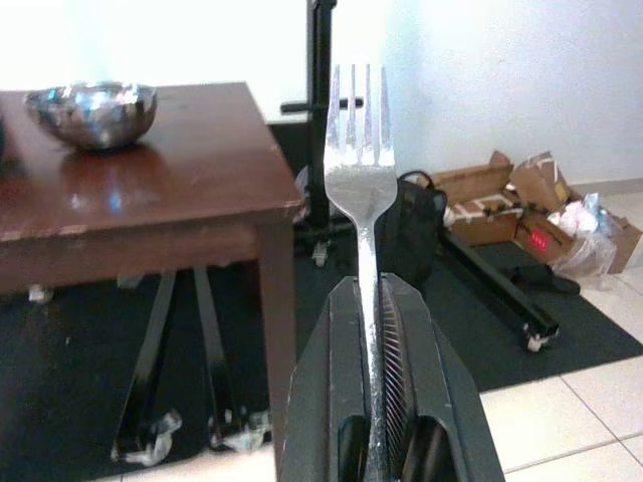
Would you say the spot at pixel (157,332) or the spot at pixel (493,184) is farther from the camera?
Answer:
the spot at pixel (493,184)
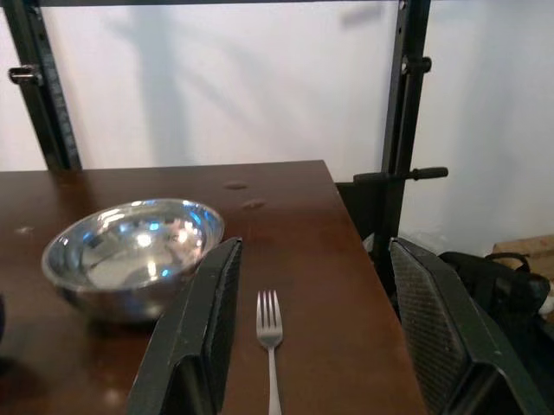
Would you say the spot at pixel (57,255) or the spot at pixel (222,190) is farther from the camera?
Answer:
the spot at pixel (222,190)
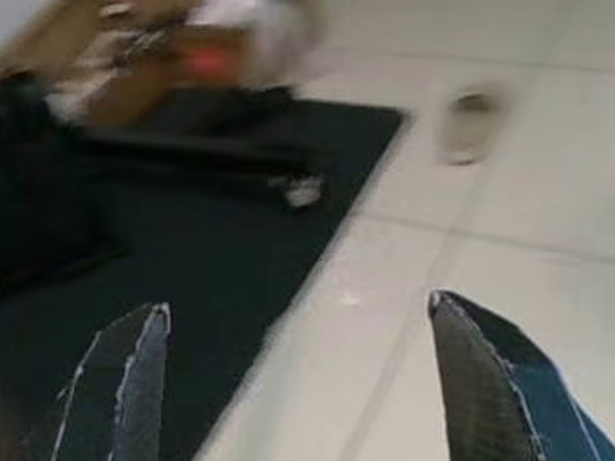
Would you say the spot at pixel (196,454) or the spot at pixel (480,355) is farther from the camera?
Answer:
the spot at pixel (196,454)
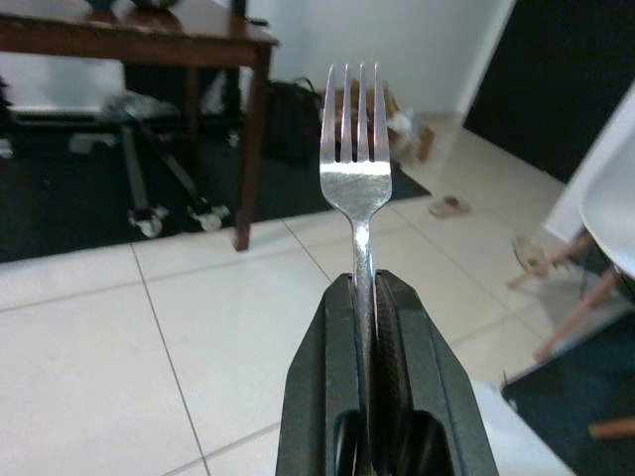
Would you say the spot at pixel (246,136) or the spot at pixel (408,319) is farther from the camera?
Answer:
the spot at pixel (246,136)
